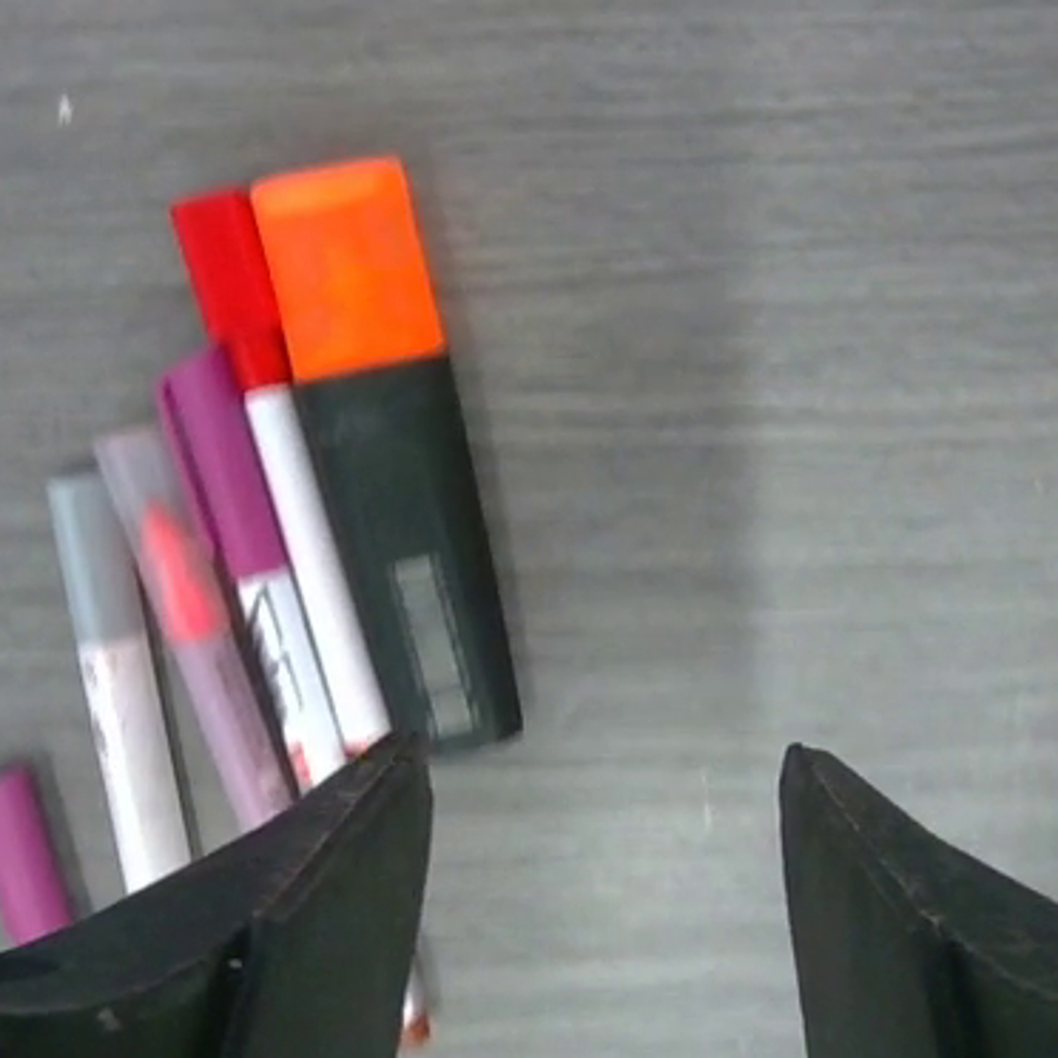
the orange pen cap at (337,223) z-depth - 18 cm
depth of the purple pen cap at (197,388) - 19 cm
